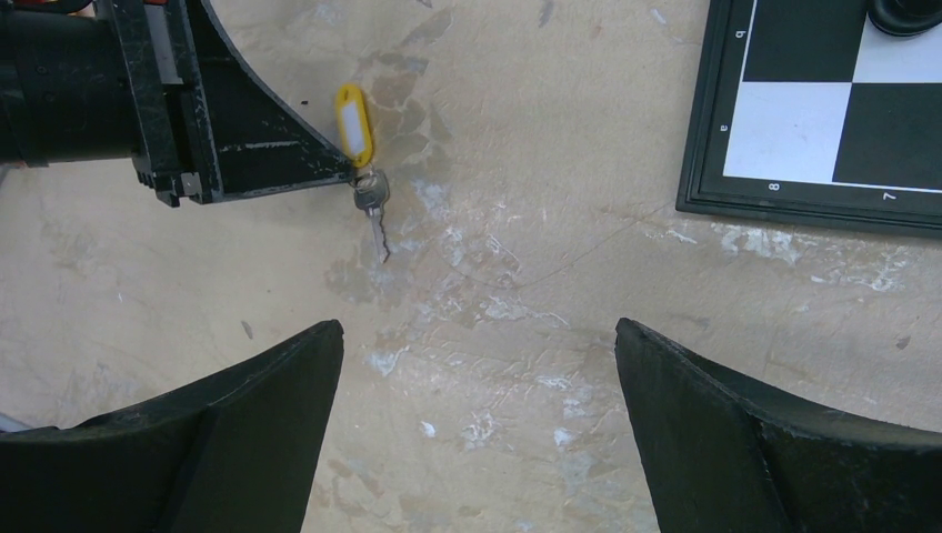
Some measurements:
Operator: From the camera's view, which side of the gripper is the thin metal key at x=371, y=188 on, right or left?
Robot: Left
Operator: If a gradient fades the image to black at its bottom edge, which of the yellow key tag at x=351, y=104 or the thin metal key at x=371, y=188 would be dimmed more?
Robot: The thin metal key
